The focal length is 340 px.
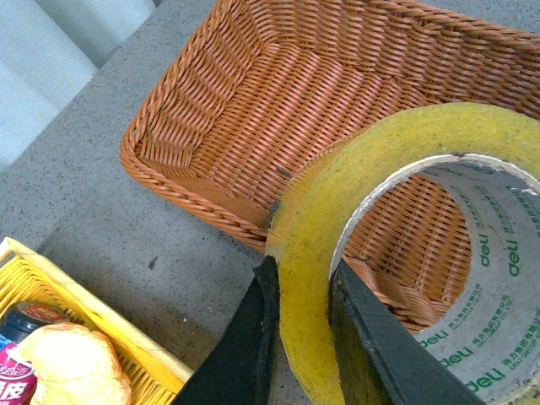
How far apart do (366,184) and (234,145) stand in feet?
0.795

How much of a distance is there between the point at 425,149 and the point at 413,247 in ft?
0.652

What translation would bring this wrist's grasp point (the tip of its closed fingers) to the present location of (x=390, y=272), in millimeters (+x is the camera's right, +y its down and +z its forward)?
(86, 33, 166)

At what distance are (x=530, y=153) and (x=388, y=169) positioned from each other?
0.042 m

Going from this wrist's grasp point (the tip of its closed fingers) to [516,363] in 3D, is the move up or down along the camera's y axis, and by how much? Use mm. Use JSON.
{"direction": "down", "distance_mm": 31}

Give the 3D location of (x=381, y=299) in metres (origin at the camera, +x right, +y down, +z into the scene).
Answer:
(0.072, 0.058, 0.215)

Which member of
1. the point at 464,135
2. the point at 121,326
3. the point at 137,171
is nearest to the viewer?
the point at 464,135

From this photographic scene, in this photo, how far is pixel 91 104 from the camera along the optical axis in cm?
38.0

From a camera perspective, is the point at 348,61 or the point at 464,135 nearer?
the point at 464,135

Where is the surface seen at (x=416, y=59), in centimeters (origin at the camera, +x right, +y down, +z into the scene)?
(13.1, -13.3, 29.9)

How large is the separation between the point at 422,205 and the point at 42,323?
12.24 inches

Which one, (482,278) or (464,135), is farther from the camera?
(482,278)

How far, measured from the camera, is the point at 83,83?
0.388 m

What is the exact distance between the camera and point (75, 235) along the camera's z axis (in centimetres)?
32.4

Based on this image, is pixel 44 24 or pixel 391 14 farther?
pixel 44 24

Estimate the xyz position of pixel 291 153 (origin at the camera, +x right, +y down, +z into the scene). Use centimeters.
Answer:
(2.0, -5.0, 31.1)

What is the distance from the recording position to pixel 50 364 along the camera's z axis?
21.8cm

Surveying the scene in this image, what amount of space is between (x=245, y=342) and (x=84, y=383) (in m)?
0.212

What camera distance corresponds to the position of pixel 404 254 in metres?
0.270

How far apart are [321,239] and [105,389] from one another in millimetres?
214

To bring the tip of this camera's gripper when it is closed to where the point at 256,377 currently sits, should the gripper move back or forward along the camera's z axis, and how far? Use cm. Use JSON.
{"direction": "back", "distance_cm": 4.2}

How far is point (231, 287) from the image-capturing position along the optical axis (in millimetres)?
287

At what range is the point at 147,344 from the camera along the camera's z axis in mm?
216

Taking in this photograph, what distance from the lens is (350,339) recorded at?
7.9 cm

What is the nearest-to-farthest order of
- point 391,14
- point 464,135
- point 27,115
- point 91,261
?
point 464,135
point 391,14
point 91,261
point 27,115

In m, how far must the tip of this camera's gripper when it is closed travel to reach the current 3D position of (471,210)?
0.082

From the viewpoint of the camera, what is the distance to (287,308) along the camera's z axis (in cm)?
9.1
